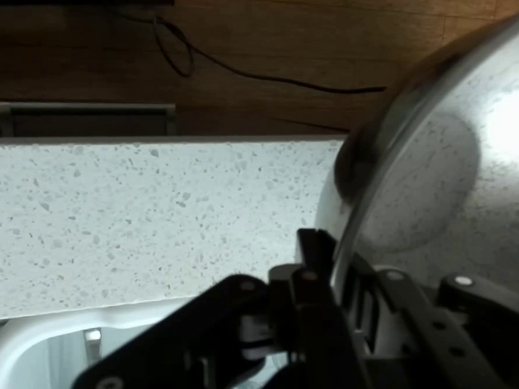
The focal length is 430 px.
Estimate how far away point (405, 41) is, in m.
1.235
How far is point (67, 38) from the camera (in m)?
1.002
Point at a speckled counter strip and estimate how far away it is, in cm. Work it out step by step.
Position in the image: (97, 233)
Edge pixels: (100, 144), (103, 305)
Size in pixels = √((103 − 100)² + (305 − 144)²) = 161 px
True size ≈ 9.6 cm
Depth = focal length × true size / size in pixels = 430 × 9.6 / 161 = 25.6 cm
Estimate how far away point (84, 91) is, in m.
1.041
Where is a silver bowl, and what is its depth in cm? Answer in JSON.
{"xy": [507, 193], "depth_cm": 21.1}
